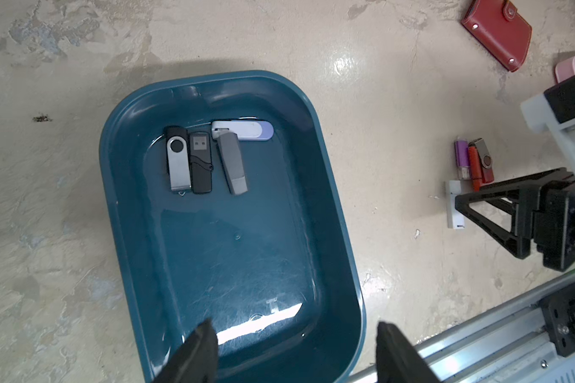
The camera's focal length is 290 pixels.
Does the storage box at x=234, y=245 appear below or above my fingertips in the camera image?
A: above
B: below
A: above
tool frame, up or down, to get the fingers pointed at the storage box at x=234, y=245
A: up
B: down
B: down
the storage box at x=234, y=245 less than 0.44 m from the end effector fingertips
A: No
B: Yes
B: Yes
